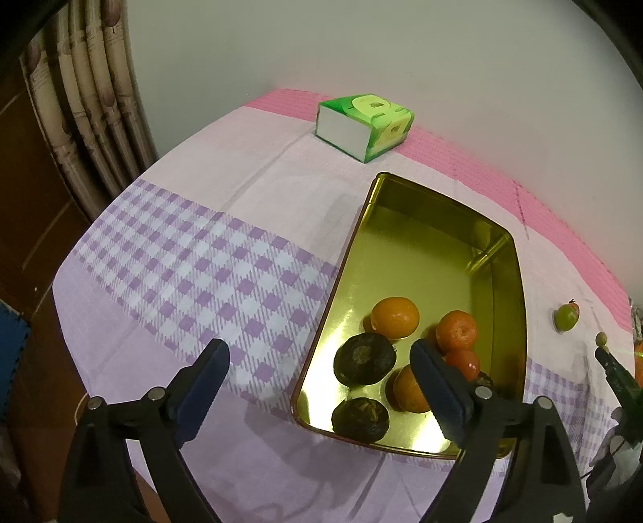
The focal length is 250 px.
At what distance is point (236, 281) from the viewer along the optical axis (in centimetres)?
20.2

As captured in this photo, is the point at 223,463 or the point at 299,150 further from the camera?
the point at 299,150

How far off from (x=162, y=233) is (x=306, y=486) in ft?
0.875

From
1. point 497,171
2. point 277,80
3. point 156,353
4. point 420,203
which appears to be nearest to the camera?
point 156,353

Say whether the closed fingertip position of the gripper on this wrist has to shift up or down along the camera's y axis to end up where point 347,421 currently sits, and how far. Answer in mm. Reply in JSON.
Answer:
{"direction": "down", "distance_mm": 59}

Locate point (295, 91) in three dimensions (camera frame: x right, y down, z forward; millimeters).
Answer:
(-54, -401, 439)

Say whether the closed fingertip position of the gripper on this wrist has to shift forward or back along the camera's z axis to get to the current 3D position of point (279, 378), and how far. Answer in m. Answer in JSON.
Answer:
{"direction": "forward", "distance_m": 0.040}

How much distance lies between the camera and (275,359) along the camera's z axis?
177 mm

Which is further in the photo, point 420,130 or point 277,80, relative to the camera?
point 277,80

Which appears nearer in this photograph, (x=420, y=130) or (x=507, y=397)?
(x=507, y=397)

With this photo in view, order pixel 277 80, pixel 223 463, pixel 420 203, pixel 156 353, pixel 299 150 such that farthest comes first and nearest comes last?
pixel 277 80 > pixel 299 150 > pixel 420 203 > pixel 156 353 > pixel 223 463

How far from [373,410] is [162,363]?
16.2 centimetres

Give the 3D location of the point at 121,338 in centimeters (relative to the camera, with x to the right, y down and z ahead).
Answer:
(-17.5, 5.7, 16.2)

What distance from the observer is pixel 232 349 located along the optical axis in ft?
0.574

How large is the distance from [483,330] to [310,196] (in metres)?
0.233

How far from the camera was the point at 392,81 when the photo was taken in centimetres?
35.9

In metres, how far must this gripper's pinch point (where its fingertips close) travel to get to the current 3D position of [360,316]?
0.078

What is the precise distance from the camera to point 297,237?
23.3 cm

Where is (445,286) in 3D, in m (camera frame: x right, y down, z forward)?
(0.126, 0.013, 0.226)

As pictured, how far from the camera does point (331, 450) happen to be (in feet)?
0.479

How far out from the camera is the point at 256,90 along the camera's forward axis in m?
0.482

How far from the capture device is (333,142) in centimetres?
32.2

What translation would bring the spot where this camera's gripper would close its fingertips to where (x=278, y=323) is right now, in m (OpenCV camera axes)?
(-0.033, 0.004, 0.061)

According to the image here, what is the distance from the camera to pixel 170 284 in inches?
7.65

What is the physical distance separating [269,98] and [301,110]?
0.094 metres

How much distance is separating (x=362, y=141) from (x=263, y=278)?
0.729 feet

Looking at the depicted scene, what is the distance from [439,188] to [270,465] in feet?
1.235
